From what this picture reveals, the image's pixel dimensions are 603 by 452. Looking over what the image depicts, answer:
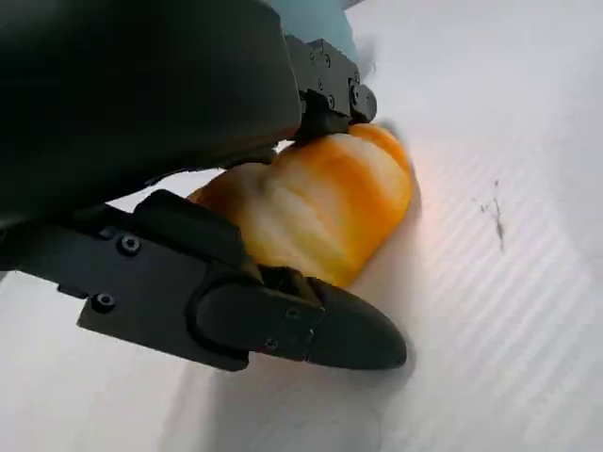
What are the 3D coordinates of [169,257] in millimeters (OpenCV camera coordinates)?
(-29, 6, 79)

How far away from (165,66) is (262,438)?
0.114 metres

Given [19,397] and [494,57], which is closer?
[494,57]

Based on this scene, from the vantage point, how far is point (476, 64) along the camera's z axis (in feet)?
0.603

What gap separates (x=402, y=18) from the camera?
0.908 feet

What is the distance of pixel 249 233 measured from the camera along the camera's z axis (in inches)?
4.66

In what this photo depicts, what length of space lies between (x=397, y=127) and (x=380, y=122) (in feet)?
0.048

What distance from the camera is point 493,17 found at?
203 millimetres

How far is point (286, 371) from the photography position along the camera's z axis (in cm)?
13.3

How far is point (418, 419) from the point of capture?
9.7cm

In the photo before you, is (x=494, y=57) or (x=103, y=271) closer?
(x=103, y=271)

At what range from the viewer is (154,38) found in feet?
0.205

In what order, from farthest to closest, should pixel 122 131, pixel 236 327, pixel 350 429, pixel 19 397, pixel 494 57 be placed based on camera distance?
1. pixel 19 397
2. pixel 494 57
3. pixel 350 429
4. pixel 236 327
5. pixel 122 131

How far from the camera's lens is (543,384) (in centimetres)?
8.5

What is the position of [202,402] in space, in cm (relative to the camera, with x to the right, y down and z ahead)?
(-4.2, 7.0, 14.8)

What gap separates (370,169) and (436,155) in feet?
0.142

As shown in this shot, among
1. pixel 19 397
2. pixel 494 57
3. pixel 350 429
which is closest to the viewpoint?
pixel 350 429

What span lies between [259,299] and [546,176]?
0.333 feet

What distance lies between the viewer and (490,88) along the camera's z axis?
165 millimetres

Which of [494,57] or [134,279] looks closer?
[134,279]

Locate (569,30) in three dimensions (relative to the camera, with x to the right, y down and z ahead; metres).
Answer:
(0.114, -0.086, 0.159)

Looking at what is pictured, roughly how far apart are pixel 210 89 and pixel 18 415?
0.284m

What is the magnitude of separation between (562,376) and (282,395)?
3.28 inches
